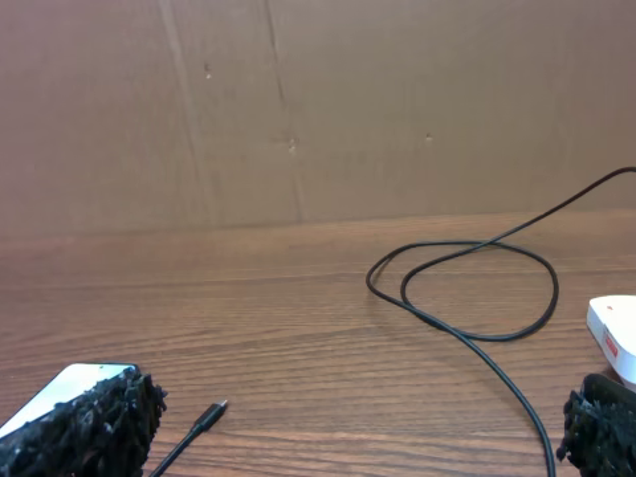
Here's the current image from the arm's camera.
how far sideways is the phone from the tool tip
[centimetres] Answer in JSON. Positive means right.
Answer: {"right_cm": -24.9}
Still short of the phone after the jaws advance 47 cm straight ahead? Answer in JSON.
Answer: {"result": false}
